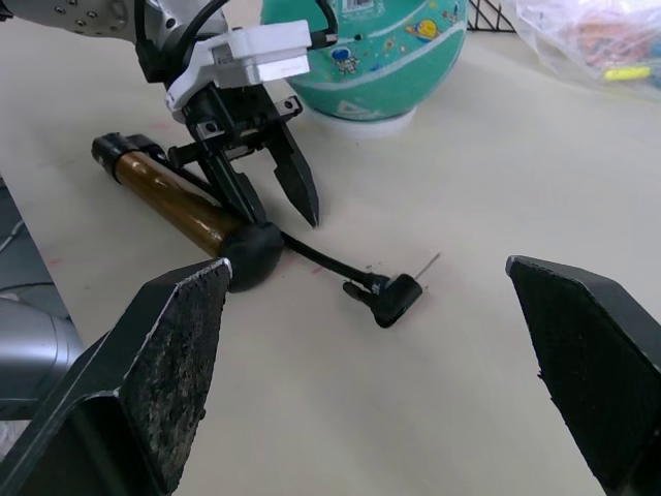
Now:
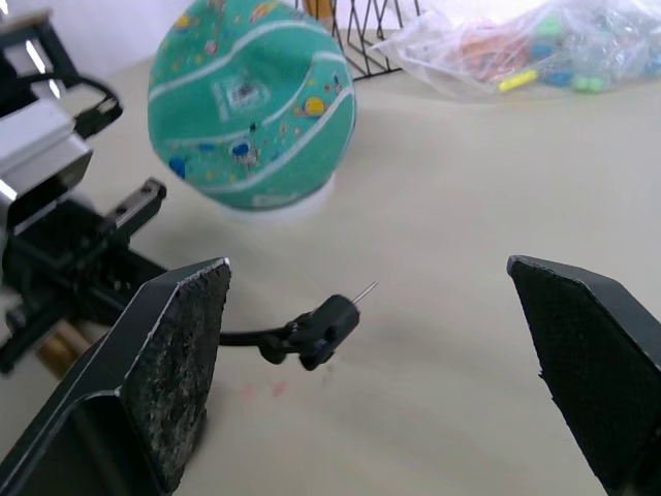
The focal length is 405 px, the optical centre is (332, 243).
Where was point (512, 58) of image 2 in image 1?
[629, 49]
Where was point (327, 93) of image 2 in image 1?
[443, 20]
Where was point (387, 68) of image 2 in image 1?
[496, 27]
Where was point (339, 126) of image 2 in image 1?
[441, 57]
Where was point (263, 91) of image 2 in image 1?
[379, 4]
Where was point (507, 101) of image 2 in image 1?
[607, 91]
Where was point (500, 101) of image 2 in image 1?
[600, 90]
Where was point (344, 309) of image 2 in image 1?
moved
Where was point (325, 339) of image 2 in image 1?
moved
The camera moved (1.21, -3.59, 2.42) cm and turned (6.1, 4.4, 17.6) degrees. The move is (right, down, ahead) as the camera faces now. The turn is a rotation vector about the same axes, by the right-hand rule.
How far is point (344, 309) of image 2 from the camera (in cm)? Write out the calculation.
Same point in image 1: it moved, so can't triangulate
Depth by eye ≈ 17.2 cm
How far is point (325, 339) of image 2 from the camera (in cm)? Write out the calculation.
Same point in image 1: it moved, so can't triangulate
Depth by eye ≈ 16.7 cm
